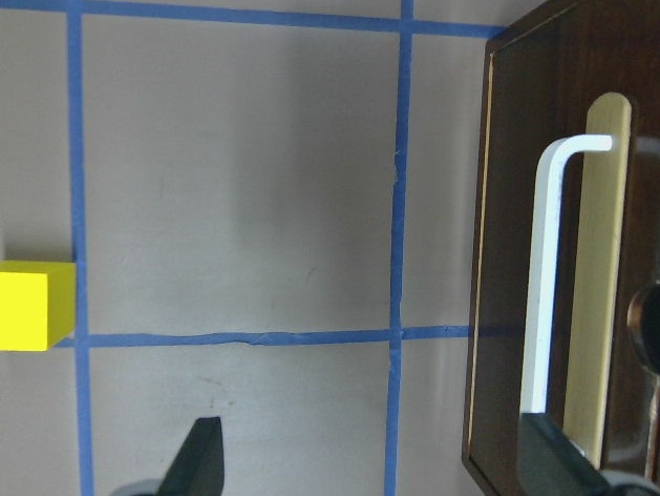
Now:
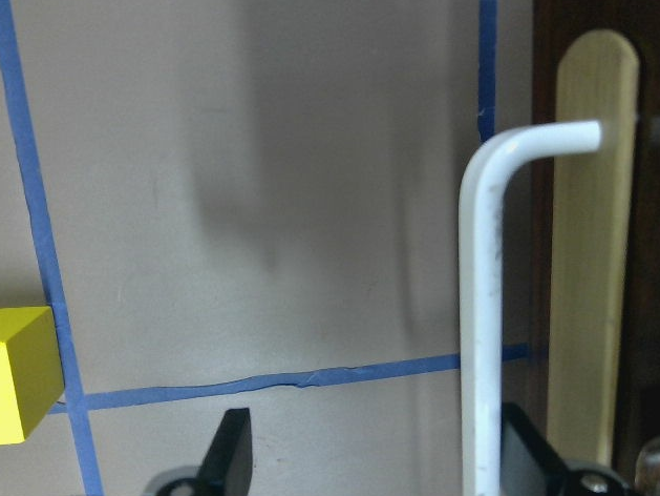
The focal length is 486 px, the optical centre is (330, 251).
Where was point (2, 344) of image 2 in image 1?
[44, 275]
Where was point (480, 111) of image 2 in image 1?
[396, 151]
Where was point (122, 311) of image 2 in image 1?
[126, 272]
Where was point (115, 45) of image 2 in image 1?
[147, 86]
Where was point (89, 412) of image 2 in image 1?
[90, 349]
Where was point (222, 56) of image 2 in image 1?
[219, 99]
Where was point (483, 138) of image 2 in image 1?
[398, 169]
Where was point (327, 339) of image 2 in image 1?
[276, 309]
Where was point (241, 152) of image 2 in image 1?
[225, 165]
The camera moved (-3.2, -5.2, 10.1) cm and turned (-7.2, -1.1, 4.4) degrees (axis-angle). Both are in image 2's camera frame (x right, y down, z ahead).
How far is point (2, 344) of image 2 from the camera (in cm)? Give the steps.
Match in image 1: (44, 275)
Lens distortion: small
With the camera's turn undone = (44, 275) rotated by (7.2, 1.1, -4.4) degrees = (57, 235)
Parallax in y = 235 - 344 = -109 px
Pixels from centre = 235 - 251 = -16 px
Depth = (focal length × move down - pixels from centre × move ahead) / parallax = (486 × (-5.2) - (-16) × 10.1) / (-109) = (-2527.2 - (-161.6)) / (-109) = -2365.6 / (-109) = 21.7 cm
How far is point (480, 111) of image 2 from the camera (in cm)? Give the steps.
Match in image 1: (396, 151)
Lens distortion: small
With the camera's turn undone = (396, 151) rotated by (7.2, 1.1, -4.4) degrees = (397, 80)
Parallax in x = 397 - 480 = -83 px
Pixels from centre = 397 - 330 = 67 px
Depth = (focal length × move right - pixels from centre × move ahead) / parallax = (486 × (-3.2) - 67 × 10.1) / (-83) = (-1555.2 - 676.7) / (-83) = -2231.9 / (-83) = 26.9 cm
